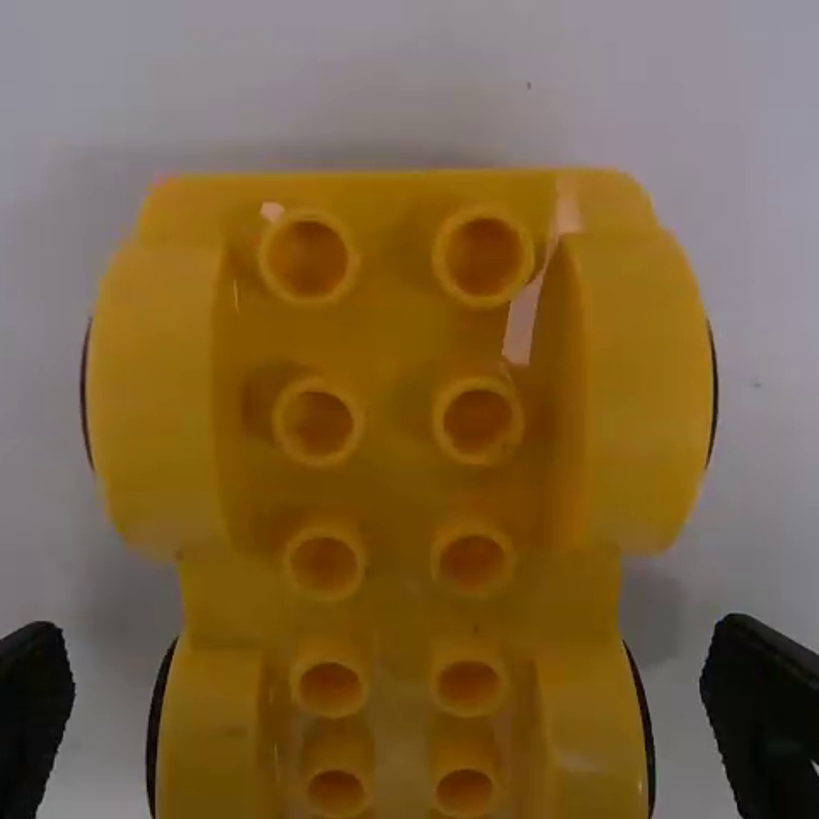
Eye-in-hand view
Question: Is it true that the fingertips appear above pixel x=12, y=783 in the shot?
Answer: Yes.

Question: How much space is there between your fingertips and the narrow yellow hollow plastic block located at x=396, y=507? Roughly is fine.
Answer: Something like 0.03 m.

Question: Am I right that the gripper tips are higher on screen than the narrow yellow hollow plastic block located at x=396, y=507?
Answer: No.

